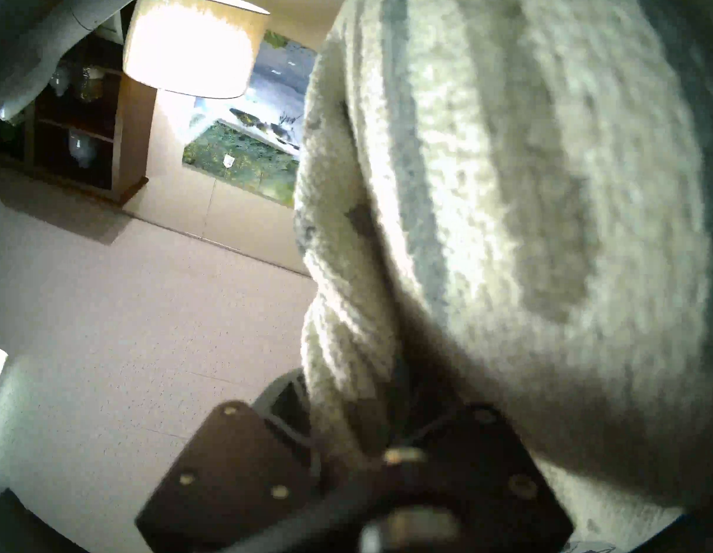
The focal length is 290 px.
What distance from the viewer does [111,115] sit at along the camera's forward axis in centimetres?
109.8

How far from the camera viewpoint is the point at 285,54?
1200 millimetres

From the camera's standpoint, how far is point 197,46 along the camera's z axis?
0.654m

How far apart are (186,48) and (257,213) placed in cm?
116.5

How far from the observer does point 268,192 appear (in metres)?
1.671

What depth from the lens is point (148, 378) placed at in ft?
3.885

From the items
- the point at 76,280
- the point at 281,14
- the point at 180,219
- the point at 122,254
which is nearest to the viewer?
the point at 281,14

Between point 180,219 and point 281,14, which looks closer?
point 281,14

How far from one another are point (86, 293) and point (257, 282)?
3.192 ft

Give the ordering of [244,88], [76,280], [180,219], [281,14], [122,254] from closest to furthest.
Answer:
[244,88] < [281,14] < [76,280] < [122,254] < [180,219]

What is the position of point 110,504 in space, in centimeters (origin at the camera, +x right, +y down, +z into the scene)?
(-92.2, 84.7, 76.5)

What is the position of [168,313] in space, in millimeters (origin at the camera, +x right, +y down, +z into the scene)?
(-1008, 197, 1441)

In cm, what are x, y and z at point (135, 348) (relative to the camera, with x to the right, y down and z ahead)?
(-106.1, 34.5, 123.2)

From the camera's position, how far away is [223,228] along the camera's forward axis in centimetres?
184.7

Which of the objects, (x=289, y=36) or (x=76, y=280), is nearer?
(x=289, y=36)

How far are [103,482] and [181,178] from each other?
1568mm

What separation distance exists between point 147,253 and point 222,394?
0.989 meters

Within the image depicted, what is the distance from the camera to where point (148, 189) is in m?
1.610

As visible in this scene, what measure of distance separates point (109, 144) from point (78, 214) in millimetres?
664

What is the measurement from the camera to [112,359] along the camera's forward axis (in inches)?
44.85

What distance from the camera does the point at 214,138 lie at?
143.2cm

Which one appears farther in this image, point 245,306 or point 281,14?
point 245,306

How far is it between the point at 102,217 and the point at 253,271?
104.0 cm
